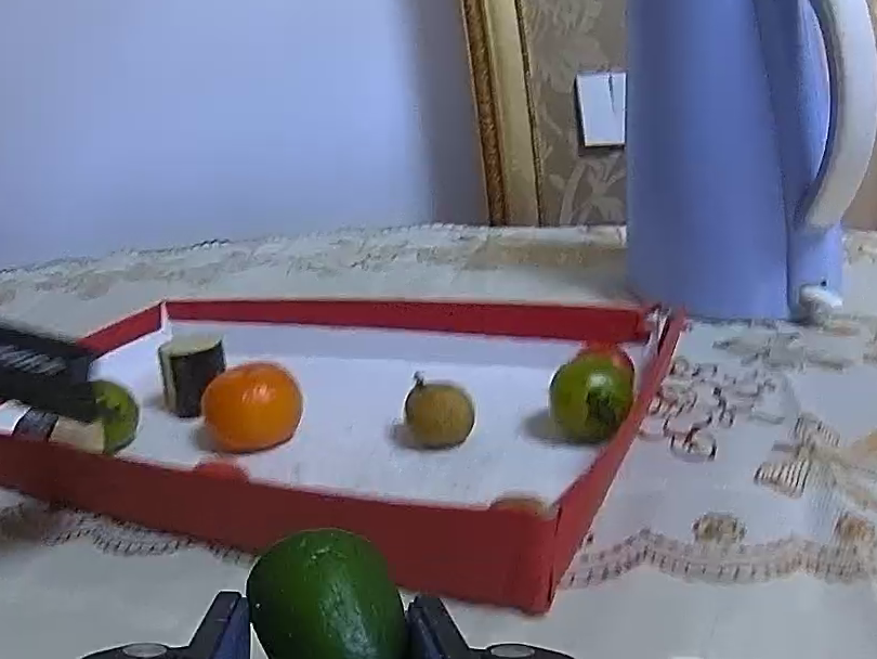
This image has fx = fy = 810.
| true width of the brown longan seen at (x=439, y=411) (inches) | 1.2 |
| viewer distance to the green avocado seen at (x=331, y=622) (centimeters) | 13.0 |
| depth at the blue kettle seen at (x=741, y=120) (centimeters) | 38.9 |
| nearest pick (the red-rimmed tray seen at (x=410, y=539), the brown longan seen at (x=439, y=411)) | red-rimmed tray |
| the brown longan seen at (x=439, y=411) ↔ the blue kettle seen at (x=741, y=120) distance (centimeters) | 25.6 |
